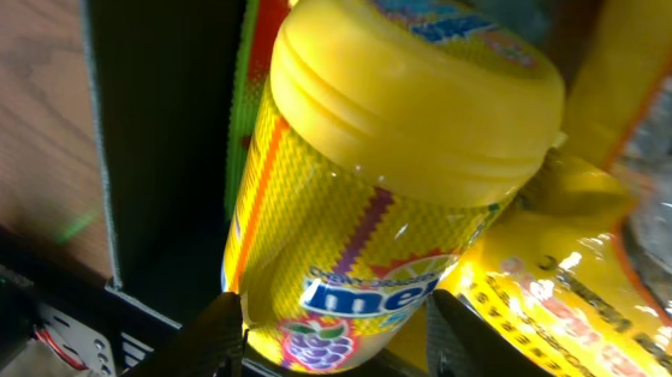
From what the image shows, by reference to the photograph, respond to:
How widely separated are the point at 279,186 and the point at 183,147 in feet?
0.17

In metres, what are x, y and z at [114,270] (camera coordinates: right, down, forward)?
(-0.062, 0.023, 0.109)

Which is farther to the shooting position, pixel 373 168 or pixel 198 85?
pixel 198 85

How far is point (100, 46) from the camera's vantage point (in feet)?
0.24

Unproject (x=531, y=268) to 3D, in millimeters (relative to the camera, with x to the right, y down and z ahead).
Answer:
(50, 20, 101)

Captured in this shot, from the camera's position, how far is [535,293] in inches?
4.04

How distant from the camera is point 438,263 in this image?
0.08 m

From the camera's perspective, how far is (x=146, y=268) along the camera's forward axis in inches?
4.67

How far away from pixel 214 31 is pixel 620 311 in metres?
0.12

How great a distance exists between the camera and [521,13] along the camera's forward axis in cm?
9.0

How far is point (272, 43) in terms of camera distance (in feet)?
0.39

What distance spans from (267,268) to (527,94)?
0.06 meters

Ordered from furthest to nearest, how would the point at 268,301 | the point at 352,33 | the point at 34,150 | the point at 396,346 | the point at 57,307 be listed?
the point at 57,307 > the point at 34,150 > the point at 396,346 > the point at 268,301 > the point at 352,33

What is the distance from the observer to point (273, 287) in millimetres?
88

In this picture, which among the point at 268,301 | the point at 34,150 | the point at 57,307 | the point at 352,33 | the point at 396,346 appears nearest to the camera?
the point at 352,33

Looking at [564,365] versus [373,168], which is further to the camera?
[564,365]

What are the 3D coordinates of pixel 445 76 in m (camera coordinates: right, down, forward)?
(0.018, -0.018, 0.063)

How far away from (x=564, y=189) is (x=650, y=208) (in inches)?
0.65

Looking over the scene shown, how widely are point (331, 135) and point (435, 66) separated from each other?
0.067 ft

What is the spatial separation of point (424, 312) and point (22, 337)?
0.32 metres

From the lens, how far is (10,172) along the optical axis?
26.0 centimetres

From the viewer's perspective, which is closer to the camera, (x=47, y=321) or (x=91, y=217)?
(x=91, y=217)

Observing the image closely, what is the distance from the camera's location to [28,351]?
29.9 centimetres
